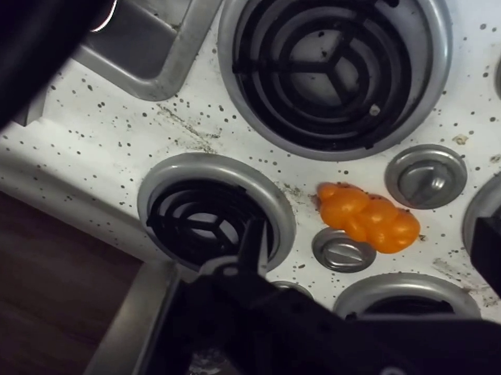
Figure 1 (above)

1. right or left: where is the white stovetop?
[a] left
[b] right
a
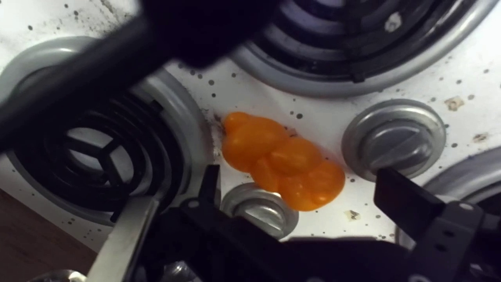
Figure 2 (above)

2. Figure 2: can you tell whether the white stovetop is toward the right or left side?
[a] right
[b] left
a
